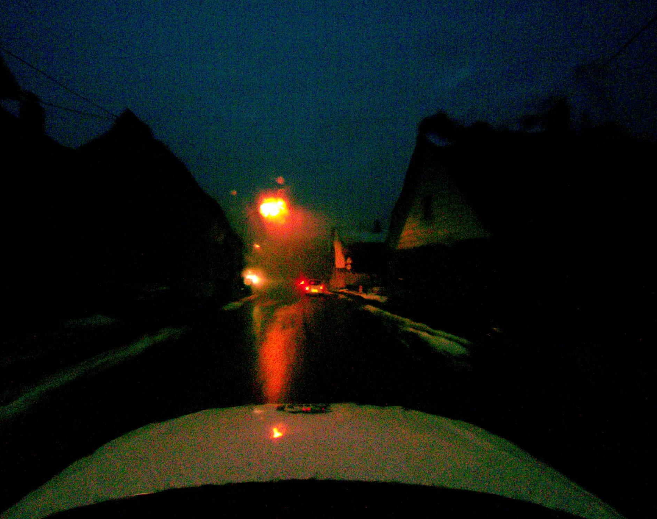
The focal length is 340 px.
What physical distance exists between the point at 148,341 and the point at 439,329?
295 inches

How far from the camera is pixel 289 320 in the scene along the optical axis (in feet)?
39.3

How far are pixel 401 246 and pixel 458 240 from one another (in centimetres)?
399

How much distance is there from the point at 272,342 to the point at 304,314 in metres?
6.43

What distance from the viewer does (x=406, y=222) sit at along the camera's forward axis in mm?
15215

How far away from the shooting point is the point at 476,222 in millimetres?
10876

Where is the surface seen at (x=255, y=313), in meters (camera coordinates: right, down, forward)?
(-9.37, 6.82, 42.48)

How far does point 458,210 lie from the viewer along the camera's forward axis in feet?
38.6

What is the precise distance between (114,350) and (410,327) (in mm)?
7612

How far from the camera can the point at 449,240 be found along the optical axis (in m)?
12.1

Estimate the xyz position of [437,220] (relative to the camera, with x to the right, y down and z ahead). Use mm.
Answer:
(4015, -1405, 12940)

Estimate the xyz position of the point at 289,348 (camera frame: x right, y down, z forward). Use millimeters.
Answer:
(-835, 1856, 7016)

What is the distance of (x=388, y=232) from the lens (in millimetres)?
16576

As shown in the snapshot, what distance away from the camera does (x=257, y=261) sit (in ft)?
141

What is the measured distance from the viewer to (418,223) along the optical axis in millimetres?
14148

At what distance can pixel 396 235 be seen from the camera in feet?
53.4

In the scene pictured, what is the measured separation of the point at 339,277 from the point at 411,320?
2486 cm

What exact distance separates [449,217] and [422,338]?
17.5 ft
